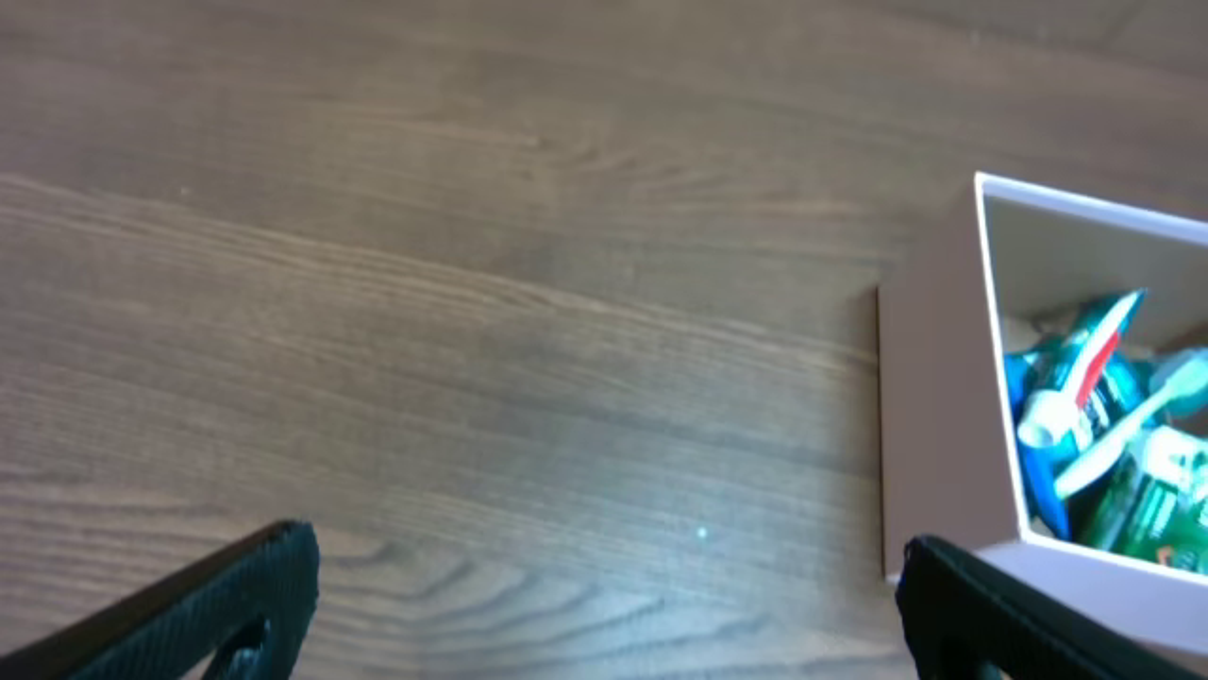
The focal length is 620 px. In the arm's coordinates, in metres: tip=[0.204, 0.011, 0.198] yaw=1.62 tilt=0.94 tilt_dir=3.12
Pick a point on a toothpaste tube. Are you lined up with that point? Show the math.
Toothpaste tube: pixel (1054, 407)
Spot straight below the gripper: (553, 623)
Gap right in the picture ≈ 0.227 m
Gap up in the picture ≈ 0.092 m
Picture right, in the arm's axes = (cos(yaw), sin(yaw)) = (cos(1.62), sin(1.62)) = (-0.049, 0.999)
Picture up, in the arm's axes = (-sin(yaw), cos(yaw)) = (-0.999, -0.049)
Move = gap right × picture right + gap up × picture up = 0.227 × (-0.049, 0.999) + 0.092 × (-0.999, -0.049) = (-0.103, 0.222) m
Target = tip + move = (0.204, 0.011) + (-0.103, 0.222) = (0.101, 0.233) m
Length of the move = √((-0.103)² + 0.222²) = 0.245 m
Lined up (within 0.02 m)? 0.245 ≥ 0.02, so no
